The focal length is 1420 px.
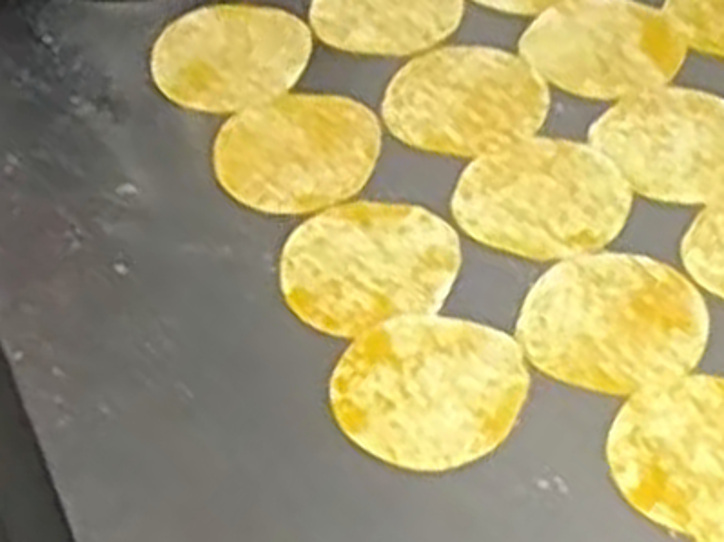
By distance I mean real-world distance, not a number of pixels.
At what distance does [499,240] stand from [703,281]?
0.325ft

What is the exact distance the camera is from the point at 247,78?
0.764 metres

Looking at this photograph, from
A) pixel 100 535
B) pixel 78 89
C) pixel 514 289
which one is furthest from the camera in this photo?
pixel 78 89

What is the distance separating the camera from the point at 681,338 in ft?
2.163

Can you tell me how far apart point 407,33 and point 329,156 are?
10.0 centimetres

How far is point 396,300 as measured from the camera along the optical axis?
26.52 inches

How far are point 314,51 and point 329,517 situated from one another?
11.21 inches

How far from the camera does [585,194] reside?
28.15 inches

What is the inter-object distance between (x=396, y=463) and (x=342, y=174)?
172 millimetres

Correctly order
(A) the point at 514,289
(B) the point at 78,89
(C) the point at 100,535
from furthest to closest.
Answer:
(B) the point at 78,89 > (A) the point at 514,289 > (C) the point at 100,535

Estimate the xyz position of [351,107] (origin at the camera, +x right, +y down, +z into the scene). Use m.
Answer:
(-0.006, -0.087, 0.758)

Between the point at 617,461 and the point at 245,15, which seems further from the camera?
the point at 245,15

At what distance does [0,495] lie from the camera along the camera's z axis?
1507mm

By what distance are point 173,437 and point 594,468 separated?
183mm

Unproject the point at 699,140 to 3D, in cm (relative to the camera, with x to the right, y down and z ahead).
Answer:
(17.5, -6.8, 73.8)

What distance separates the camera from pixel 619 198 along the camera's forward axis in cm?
71.4

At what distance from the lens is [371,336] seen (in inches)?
25.92

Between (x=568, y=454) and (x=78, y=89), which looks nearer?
(x=568, y=454)

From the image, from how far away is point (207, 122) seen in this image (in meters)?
0.750

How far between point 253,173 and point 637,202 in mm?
193

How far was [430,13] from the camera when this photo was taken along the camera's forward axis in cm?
79.8

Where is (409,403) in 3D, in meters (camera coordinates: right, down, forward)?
(0.021, 0.059, 0.637)

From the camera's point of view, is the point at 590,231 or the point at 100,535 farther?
the point at 590,231
